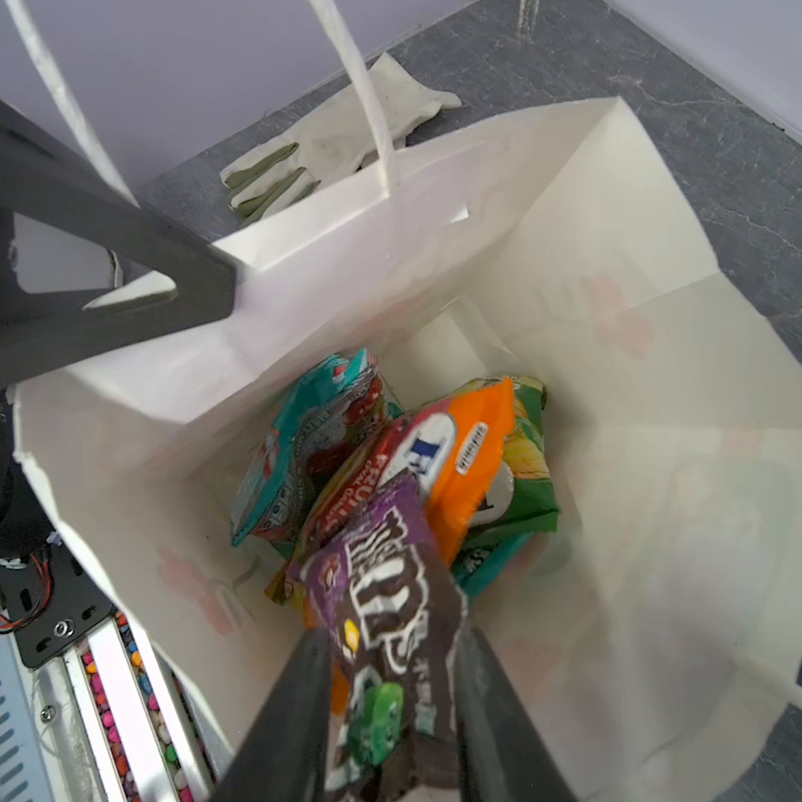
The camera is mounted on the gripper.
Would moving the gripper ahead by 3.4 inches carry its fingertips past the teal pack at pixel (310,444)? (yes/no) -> No
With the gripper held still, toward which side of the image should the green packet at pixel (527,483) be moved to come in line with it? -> Left
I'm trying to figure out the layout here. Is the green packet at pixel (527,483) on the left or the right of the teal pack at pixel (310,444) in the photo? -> Right
